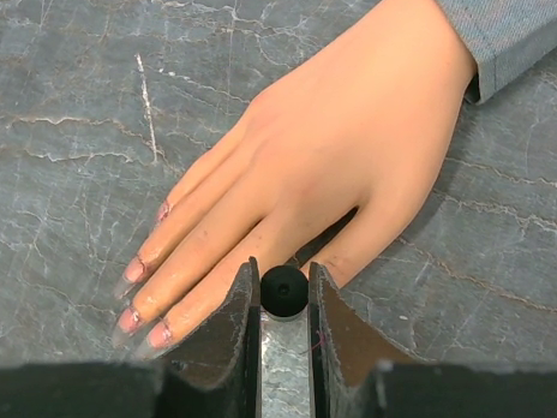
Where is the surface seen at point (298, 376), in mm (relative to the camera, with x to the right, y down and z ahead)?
(8, 69, 192)

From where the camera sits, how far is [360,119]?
17.6 centimetres

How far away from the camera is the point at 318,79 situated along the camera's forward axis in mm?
190

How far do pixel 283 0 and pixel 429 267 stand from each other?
0.152m

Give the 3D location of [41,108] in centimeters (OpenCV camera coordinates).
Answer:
(-13.4, -5.7, 26.8)

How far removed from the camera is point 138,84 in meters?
0.253

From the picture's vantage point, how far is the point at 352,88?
0.180m

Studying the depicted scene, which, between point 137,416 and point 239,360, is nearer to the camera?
point 137,416

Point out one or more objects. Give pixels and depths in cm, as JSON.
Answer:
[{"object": "round black cap", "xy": [283, 291], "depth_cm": 13.2}]

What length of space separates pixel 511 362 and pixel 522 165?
0.256 feet

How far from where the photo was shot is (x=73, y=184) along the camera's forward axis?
24.9 cm

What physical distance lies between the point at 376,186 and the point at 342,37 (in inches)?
2.62

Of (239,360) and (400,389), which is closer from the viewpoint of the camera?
(400,389)

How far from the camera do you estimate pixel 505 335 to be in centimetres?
17.4

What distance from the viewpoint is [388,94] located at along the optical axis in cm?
17.5

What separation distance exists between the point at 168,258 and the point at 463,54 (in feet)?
0.466

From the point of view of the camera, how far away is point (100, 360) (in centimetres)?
21.9

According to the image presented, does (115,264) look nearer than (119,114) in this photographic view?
Yes
